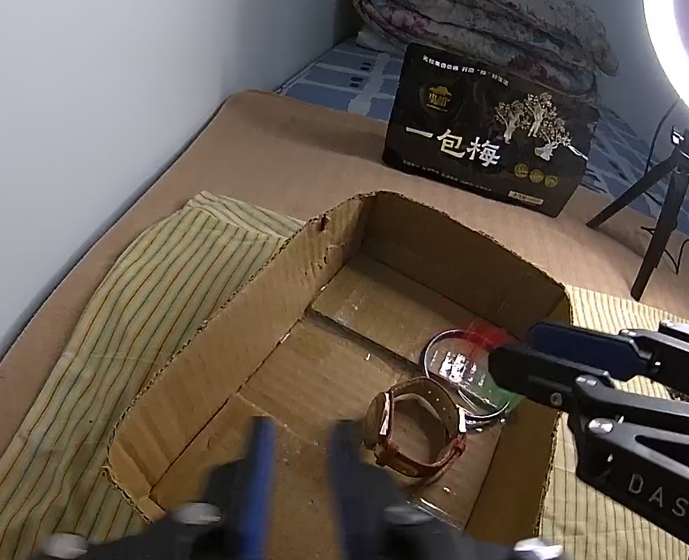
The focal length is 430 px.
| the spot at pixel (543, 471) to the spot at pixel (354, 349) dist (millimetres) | 141 |
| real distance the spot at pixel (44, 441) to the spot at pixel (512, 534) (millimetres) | 250 |
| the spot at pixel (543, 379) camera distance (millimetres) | 148 |
